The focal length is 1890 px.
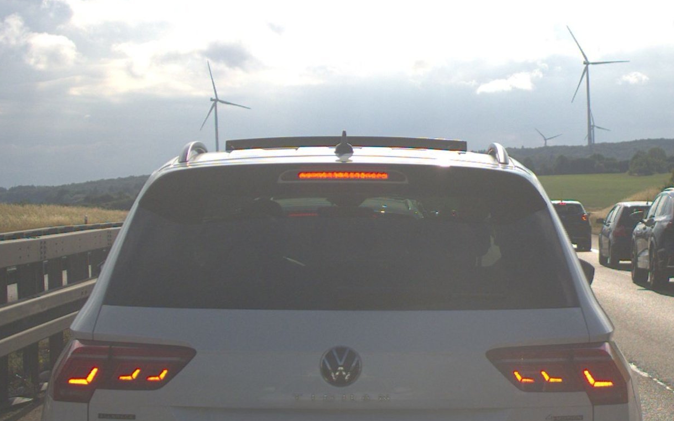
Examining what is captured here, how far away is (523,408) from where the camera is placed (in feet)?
16.5

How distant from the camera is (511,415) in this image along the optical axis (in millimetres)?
5042

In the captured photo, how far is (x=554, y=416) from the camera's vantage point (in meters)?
5.03

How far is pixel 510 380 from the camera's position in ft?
16.7

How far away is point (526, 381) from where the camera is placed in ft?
16.8

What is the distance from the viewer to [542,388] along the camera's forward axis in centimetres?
512

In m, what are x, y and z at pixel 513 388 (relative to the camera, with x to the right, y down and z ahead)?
(0.48, 0.48, 5.14)

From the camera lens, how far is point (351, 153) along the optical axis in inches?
259

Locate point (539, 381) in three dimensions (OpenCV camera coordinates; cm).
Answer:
(55, 46, 509)

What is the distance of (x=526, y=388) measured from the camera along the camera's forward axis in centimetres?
507

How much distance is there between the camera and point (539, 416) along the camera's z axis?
5029mm

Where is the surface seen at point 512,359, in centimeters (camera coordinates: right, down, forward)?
(47, 40, 507)
